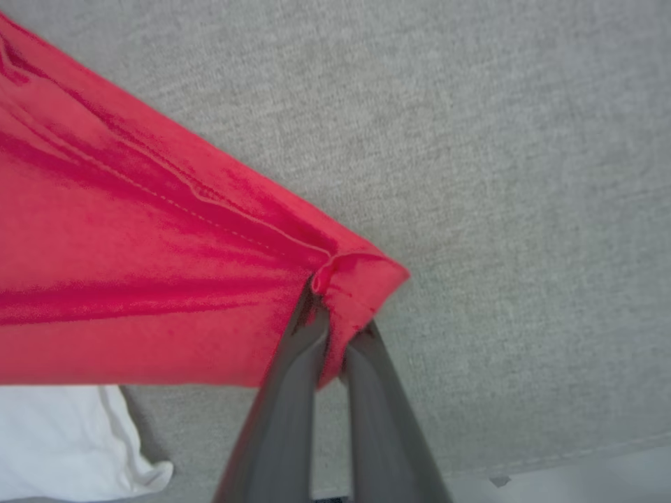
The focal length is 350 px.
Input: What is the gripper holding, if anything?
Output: A corner of red fabric
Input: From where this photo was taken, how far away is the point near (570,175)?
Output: approx. 11.4 centimeters
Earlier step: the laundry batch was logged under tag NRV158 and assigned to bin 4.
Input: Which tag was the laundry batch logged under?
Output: NRV158
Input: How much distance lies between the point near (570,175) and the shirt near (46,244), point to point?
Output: approx. 19.0 centimeters
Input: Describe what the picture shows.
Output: A gripper pinches the corner of a piece of red fabric over a grey cloth surface, with some white fabric at the lower left.
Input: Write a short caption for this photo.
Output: Gripper pinching red fabric
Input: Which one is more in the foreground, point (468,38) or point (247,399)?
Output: point (468,38)
